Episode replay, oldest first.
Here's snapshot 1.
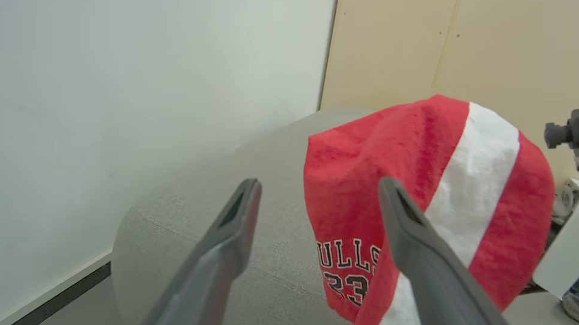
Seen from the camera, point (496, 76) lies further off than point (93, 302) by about 673 mm.
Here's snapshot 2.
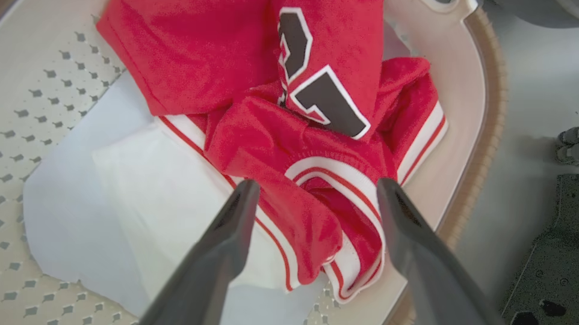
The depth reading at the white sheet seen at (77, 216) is 210 mm.
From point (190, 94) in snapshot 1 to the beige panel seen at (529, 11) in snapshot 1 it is 1497 mm.
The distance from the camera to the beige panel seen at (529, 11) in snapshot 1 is 1219 mm.
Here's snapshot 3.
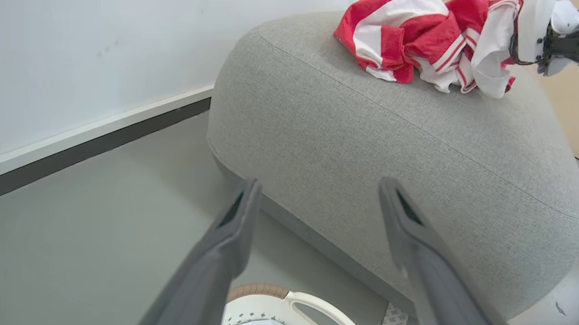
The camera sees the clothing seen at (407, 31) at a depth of 345 mm.
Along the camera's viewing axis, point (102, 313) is 401 mm out.
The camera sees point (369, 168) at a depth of 363 mm.
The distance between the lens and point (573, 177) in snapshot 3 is 337 mm.
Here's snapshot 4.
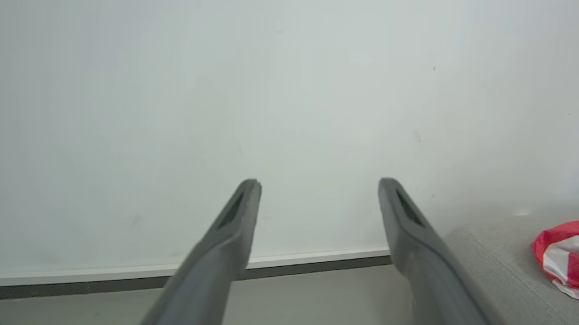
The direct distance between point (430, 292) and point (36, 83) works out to 622 mm.
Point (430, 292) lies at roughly 66 mm from the camera.
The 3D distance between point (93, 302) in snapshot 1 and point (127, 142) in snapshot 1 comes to 370 mm.
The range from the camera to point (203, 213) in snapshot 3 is 563 mm.
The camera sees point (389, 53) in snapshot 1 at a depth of 1501 mm.
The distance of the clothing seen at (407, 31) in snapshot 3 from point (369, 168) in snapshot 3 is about 174 mm.
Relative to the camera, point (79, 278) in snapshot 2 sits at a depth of 207 mm.
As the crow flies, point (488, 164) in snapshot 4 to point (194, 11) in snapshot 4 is 842 mm.
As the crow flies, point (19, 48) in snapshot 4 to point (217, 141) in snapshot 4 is 331 mm.
